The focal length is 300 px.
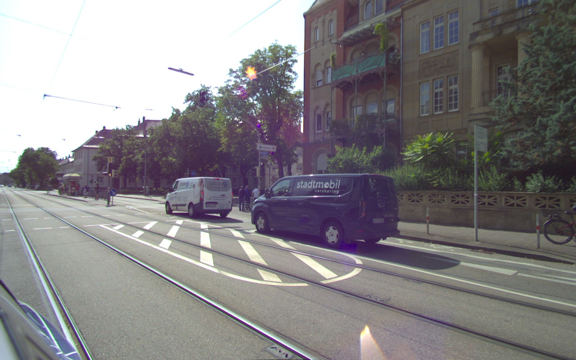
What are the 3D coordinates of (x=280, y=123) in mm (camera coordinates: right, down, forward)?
(-290, -5215, 28872)

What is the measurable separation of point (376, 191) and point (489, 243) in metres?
4.71

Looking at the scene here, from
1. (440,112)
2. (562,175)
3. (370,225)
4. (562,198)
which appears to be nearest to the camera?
(370,225)

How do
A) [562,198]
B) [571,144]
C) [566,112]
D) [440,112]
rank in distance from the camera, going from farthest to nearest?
[440,112], [566,112], [562,198], [571,144]

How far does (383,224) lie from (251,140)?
19.2 meters

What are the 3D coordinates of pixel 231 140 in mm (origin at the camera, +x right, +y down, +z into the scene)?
(-4623, -3312, 26347)

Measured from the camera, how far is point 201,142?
3506 centimetres

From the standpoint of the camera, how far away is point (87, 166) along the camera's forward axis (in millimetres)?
70330

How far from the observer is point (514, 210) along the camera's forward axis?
36.5 feet

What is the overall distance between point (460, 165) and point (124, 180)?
234 ft

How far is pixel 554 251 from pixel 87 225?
1526 cm

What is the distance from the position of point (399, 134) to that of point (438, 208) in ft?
28.6

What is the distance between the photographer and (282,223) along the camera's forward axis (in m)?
9.20

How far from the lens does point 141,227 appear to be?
38.1 feet

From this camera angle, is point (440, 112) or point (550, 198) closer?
point (550, 198)

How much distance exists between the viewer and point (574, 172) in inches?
479

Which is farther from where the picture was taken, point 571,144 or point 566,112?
point 566,112

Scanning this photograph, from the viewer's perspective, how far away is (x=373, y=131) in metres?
19.8

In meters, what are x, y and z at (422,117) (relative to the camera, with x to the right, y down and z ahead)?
(9.15, -3.94, 19.67)

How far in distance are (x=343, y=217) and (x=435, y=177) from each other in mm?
8944

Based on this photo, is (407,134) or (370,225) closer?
(370,225)

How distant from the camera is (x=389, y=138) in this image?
2116cm

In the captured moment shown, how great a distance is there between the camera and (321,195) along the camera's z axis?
8.19 metres
